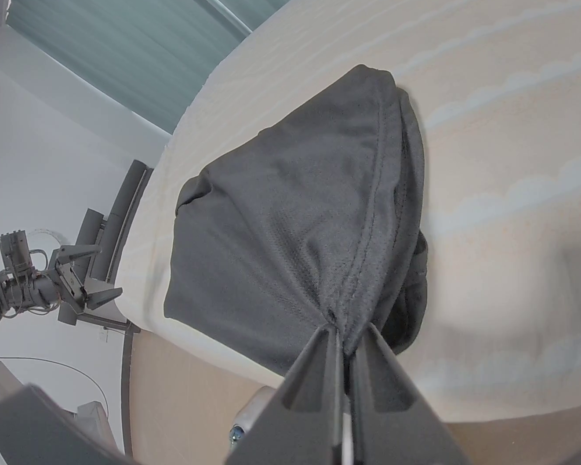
farther of point column 356, row 161 and point column 309, row 168: Point column 309, row 168.
point column 251, row 361 observed depth: 6.9 inches.
point column 378, row 63 distance from lens: 7.1 inches.
